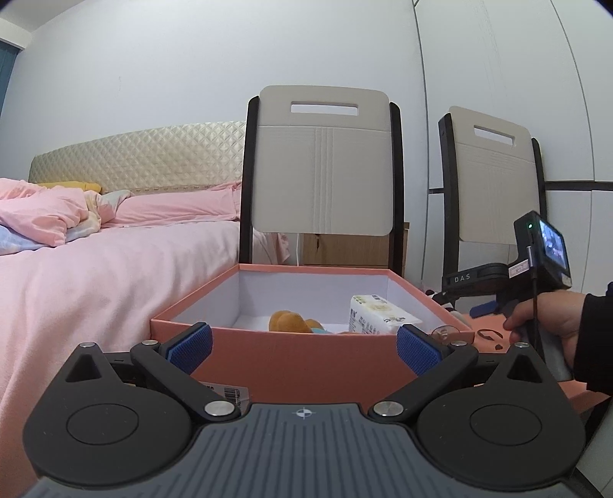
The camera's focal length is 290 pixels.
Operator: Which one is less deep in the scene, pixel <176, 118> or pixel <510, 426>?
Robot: pixel <510, 426>
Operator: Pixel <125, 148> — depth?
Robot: approx. 1.28 m
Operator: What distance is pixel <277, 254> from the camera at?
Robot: approx. 1.24 m
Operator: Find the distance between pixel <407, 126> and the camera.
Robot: approx. 1.41 m
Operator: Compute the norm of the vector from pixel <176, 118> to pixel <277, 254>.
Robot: approx. 0.98 m
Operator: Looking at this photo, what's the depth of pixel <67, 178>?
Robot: approx. 1.27 m
